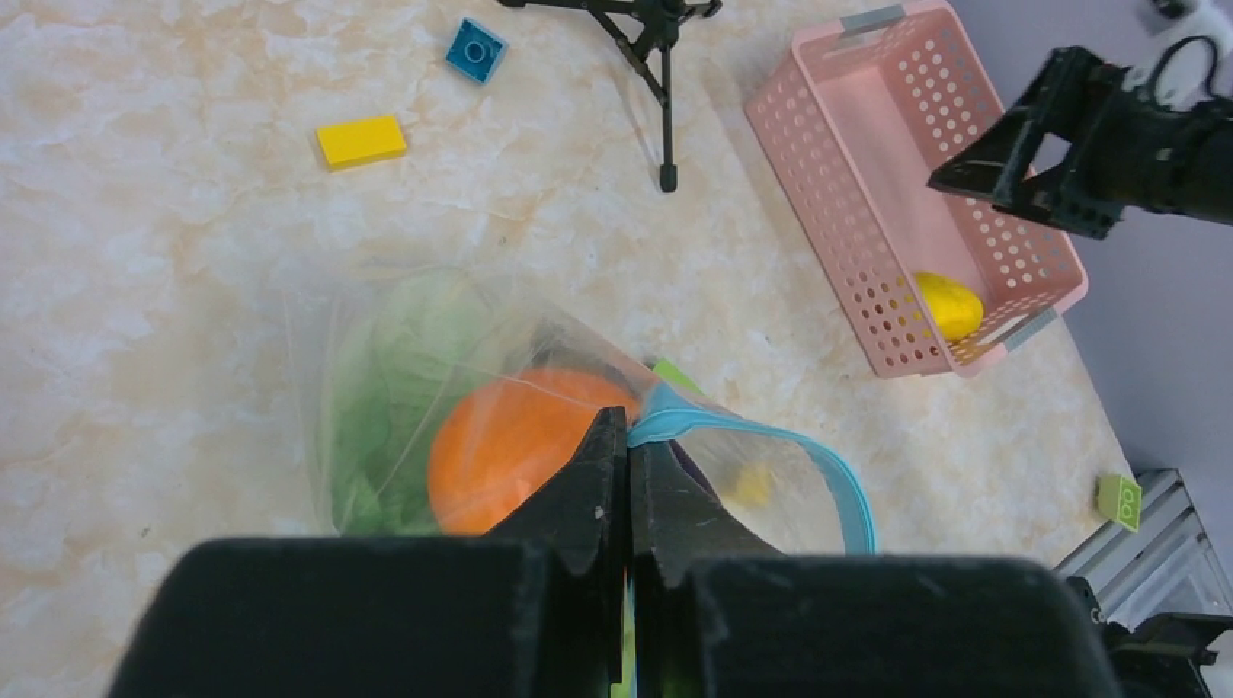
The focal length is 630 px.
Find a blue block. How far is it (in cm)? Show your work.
Location: (477, 51)
Edges: (455, 39), (497, 64)
Apparent size = sqrt((497 - 455)^2 + (64 - 39)^2) = 49 px
Real size: about 3.3 cm
Depth = focal length * real size / apparent size = 630 * 3.3 / 49 = 42.4 cm
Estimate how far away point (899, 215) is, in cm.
59.7
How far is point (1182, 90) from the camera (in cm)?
38.0
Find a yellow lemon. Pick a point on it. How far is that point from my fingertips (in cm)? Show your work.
Where the fingertips would meet: at (626, 431), depth: about 14.9 cm
Yellow lemon: at (957, 309), depth: about 52.1 cm
Ahead = object depth - fingertip depth = 52.1 - 14.9 = 37.2 cm
Right of the fingertips: about 27.5 cm
Down from the fingertips: about -5.3 cm
Straight-line distance = sqrt(ahead^2 + right^2 + down^2) = sqrt(37.2^2 + 27.5^2 + (-5.3)^2) = 46.6 cm
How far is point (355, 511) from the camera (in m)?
0.372
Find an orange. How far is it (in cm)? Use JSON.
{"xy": [515, 428], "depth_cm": 21.1}
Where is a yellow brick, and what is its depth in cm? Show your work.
Location: (365, 141)
Edges: (321, 149), (401, 133)
Apparent size = sqrt((401 - 321)^2 + (149 - 133)^2) = 82 px
Real size: about 5.0 cm
Depth = focal length * real size / apparent size = 630 * 5.0 / 82 = 38.4 cm
